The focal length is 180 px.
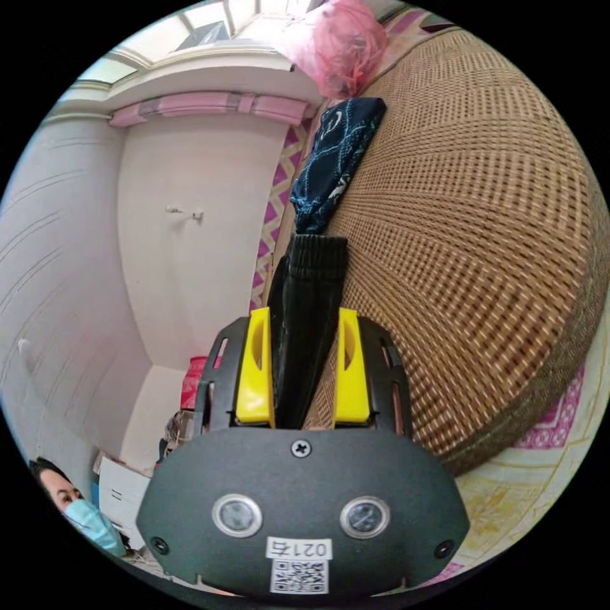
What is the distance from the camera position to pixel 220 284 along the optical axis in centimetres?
238.8

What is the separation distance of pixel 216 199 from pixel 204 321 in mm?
1858

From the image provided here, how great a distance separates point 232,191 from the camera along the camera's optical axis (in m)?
1.708

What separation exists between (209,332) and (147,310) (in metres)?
1.239

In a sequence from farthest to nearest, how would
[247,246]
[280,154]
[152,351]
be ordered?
[152,351]
[247,246]
[280,154]

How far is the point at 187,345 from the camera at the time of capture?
2995 millimetres

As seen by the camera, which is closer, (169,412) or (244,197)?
(244,197)

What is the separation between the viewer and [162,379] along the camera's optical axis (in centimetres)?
308.3

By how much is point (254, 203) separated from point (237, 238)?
1.570 feet

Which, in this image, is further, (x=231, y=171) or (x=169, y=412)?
(x=169, y=412)

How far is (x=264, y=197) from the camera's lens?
180.6 centimetres

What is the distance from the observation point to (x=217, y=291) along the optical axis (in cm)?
244.7

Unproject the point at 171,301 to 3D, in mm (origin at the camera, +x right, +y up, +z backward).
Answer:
(-2182, 200, -2419)

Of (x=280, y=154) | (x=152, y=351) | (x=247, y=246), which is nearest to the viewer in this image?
(x=280, y=154)

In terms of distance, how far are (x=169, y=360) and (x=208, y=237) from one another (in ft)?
9.493

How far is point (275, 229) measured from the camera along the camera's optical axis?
2021 millimetres

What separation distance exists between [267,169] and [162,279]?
2.123m

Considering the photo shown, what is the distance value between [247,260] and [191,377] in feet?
7.942

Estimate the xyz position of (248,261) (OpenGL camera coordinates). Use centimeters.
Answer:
(-78.7, 68.5, -224.4)

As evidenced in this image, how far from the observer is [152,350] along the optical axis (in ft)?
9.790

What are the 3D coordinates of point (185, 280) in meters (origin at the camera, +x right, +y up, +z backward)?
(-1.769, 0.484, -2.263)

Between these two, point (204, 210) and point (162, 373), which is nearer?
point (204, 210)

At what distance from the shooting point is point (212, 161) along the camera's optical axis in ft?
4.759
